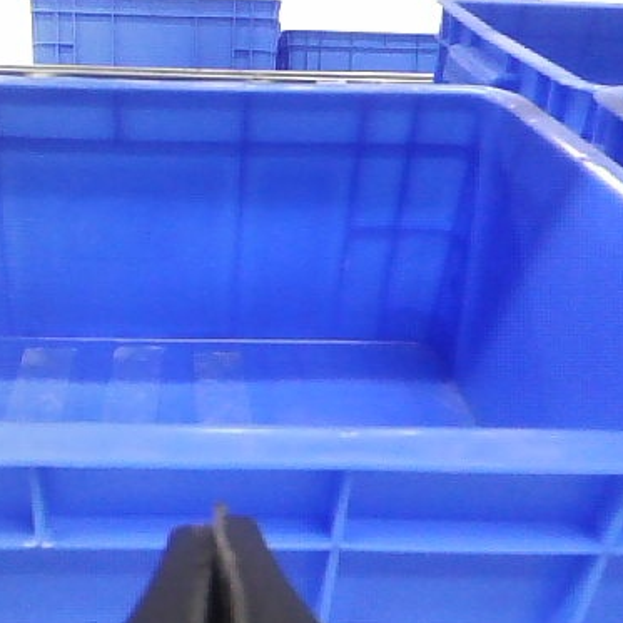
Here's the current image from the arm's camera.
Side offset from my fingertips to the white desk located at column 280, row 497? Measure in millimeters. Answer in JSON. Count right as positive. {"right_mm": null}
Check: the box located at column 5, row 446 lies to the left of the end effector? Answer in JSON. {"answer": true}
